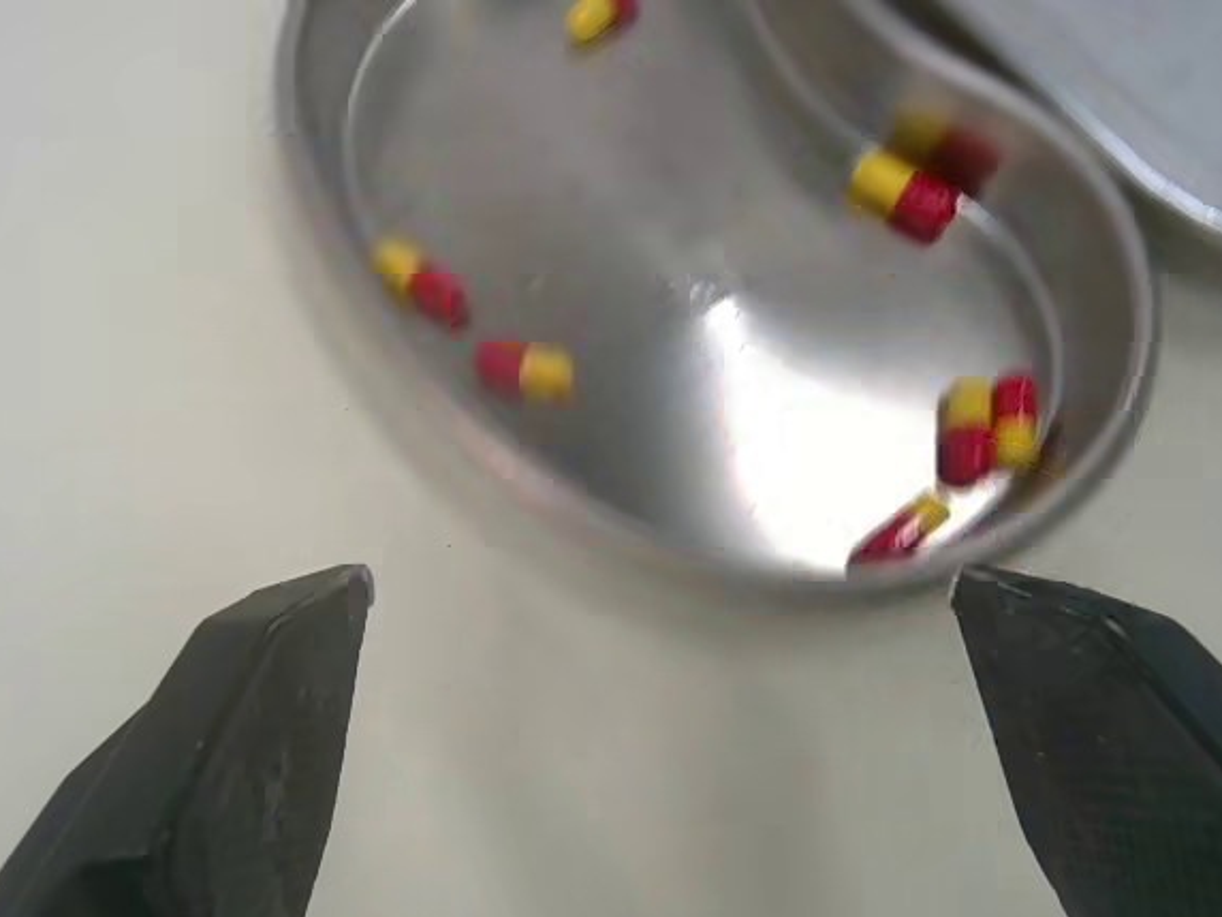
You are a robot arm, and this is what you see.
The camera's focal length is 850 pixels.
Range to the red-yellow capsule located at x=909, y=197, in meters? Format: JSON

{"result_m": 0.169}

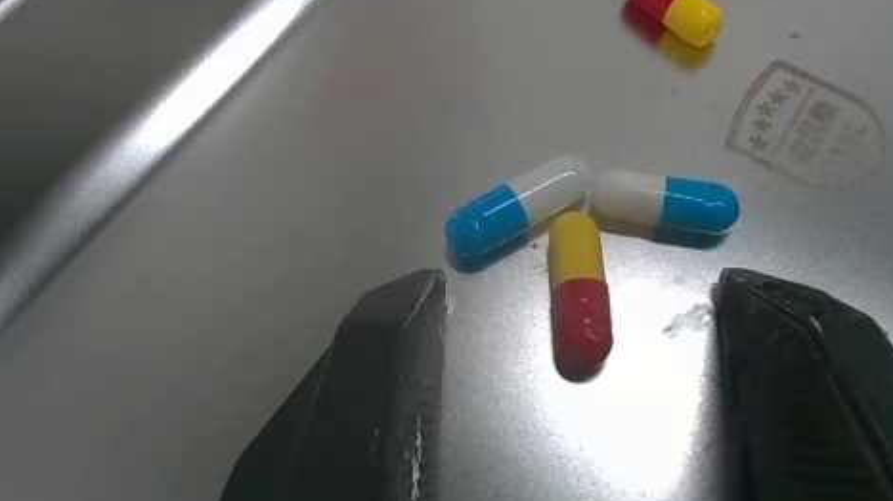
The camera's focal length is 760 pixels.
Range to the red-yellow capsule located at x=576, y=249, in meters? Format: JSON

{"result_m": 0.103}

